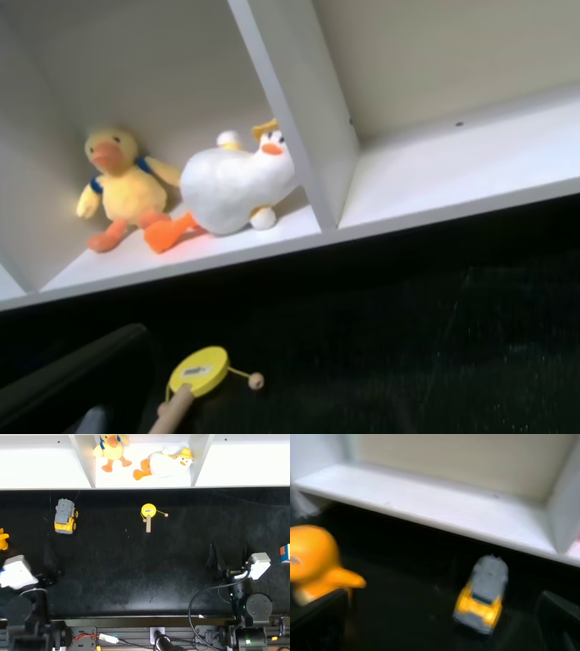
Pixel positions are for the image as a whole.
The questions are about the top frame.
The yellow plush duck located at <125, 188> lies roughly 0.426 metres from the fingertips.
To land the fingertips on the wooden handle located at <173, 410>, translate the gripper 0.138 metres left, 0.209 metres down and 0.128 metres forward.
The lateral move that lines the hand up with the white plush duck located at <234, 183> is 0.102 metres left.
The remaining forward travel before the fingers are even with the white plush duck located at <234, 183> is 0.236 metres.
